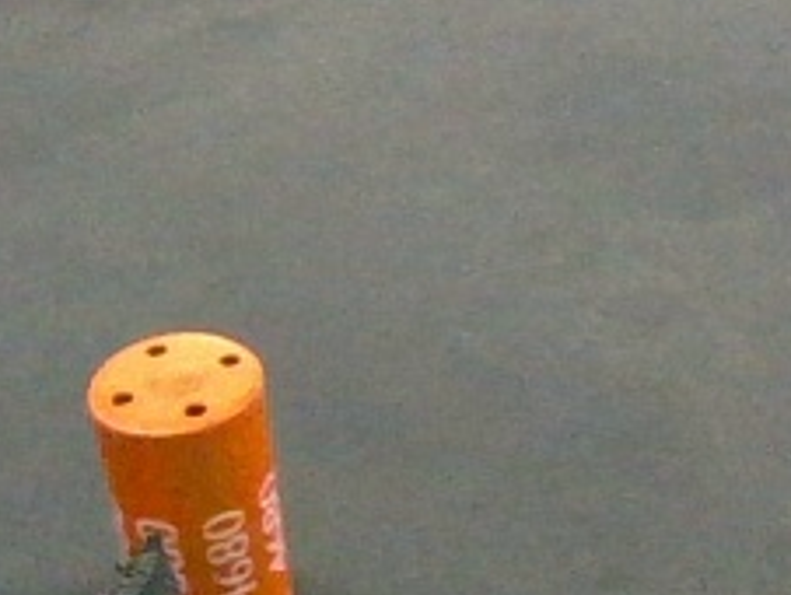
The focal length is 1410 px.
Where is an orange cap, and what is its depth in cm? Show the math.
Pixel: (180, 400)
Endpoints: (119, 514), (275, 475)
Apparent span = √((275 − 119)² + (514 − 475)²) = 161 px
True span ≈ 4.0 cm
Distance from the camera = focal length × true span ÷ apparent span = 1410 × 4.0 ÷ 161 = 35.0 cm
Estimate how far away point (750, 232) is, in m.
0.616
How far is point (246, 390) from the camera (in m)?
0.360
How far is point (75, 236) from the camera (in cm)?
59.8
